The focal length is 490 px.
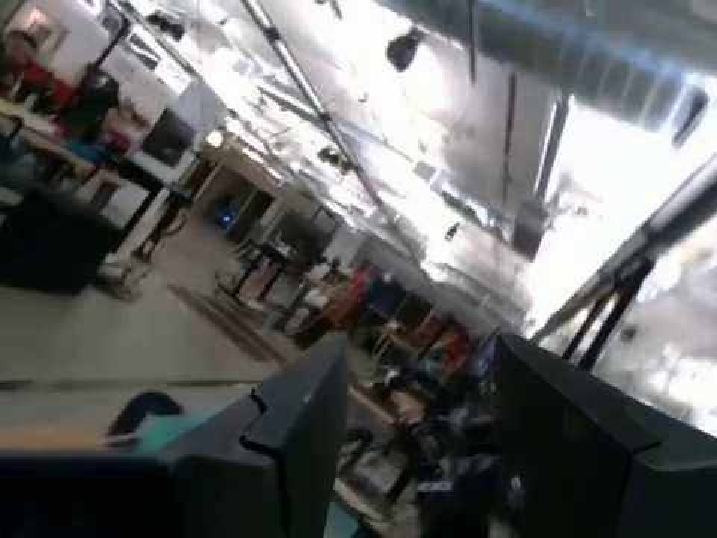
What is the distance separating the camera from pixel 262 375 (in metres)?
4.565

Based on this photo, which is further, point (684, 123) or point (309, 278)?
point (309, 278)

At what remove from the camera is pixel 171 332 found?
414.5cm

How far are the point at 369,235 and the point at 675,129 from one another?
3.528 meters

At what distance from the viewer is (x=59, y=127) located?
3659 millimetres

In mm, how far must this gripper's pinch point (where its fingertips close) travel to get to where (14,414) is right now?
2480

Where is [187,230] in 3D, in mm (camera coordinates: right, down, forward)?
(-2007, -447, 5822)

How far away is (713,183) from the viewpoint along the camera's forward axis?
227.8 cm

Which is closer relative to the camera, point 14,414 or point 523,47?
point 14,414

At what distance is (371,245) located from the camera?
5.565 meters

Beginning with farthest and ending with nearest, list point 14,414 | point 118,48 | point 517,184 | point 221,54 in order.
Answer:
point 221,54
point 517,184
point 118,48
point 14,414

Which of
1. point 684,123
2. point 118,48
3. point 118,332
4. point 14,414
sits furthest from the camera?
point 118,48

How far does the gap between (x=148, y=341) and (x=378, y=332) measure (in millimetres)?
2508

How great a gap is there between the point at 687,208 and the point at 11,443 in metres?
2.993

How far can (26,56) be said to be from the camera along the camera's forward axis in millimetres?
3442

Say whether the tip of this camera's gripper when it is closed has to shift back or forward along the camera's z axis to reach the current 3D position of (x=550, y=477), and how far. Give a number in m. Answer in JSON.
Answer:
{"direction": "back", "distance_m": 0.031}

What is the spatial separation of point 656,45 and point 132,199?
12.922 ft

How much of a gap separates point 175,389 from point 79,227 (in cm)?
126.3

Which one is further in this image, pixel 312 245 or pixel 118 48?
pixel 312 245

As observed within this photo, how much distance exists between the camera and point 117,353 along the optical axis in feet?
10.399

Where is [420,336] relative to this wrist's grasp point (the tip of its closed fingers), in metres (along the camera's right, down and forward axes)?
(0.676, 0.734, 5.224)

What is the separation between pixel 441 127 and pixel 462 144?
242 mm

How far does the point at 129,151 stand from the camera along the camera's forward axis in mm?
4086

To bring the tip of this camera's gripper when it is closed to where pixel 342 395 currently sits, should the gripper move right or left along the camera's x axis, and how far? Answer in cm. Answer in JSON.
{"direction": "left", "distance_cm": 1.9}

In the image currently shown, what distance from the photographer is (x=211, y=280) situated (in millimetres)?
5771

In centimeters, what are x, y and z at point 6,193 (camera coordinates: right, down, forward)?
(-266.8, -57.2, 380.4)

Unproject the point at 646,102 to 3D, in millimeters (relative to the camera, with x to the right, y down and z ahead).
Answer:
(1464, -848, 2373)
